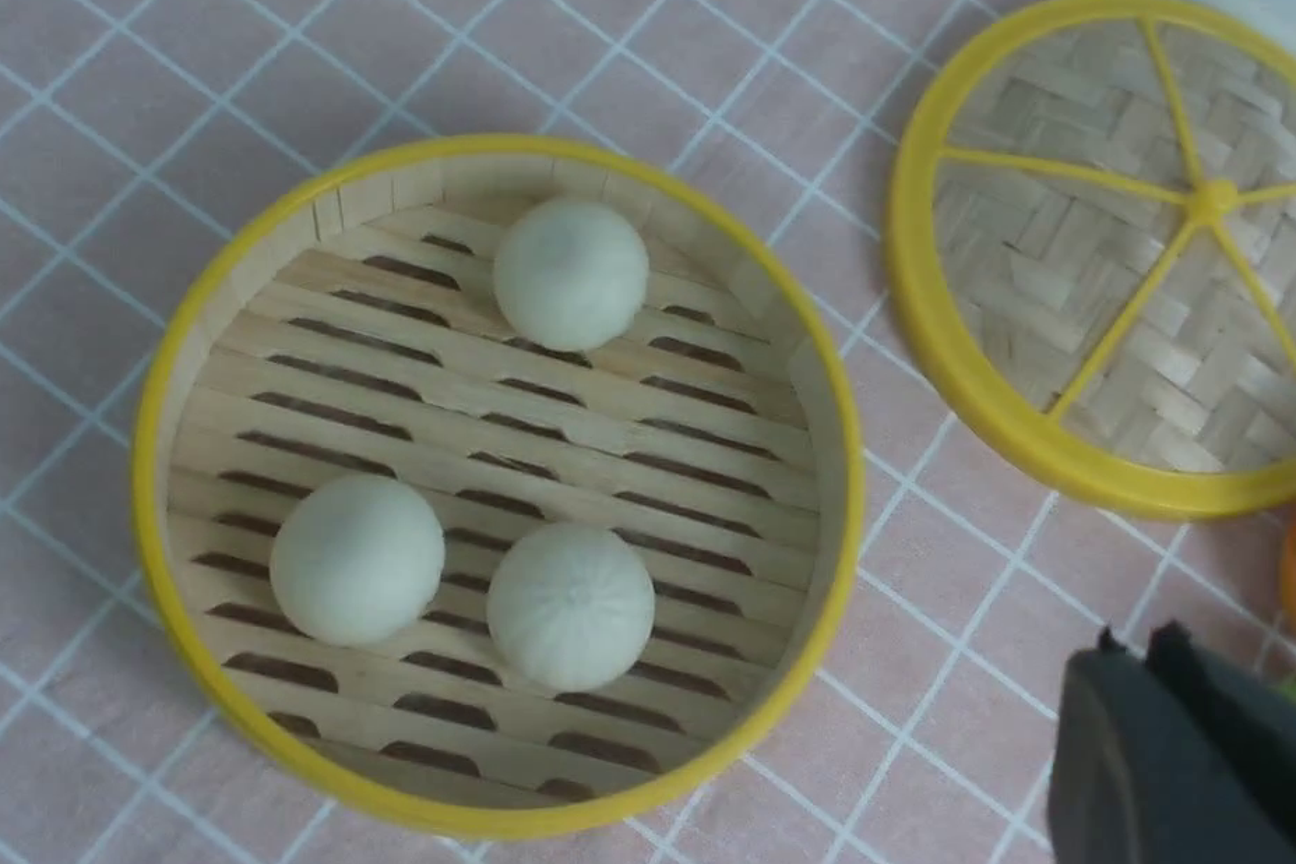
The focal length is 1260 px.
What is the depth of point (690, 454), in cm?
42.7
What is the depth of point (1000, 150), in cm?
48.6
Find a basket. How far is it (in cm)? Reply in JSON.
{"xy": [179, 373], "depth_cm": 38.3}
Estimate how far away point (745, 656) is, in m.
0.408
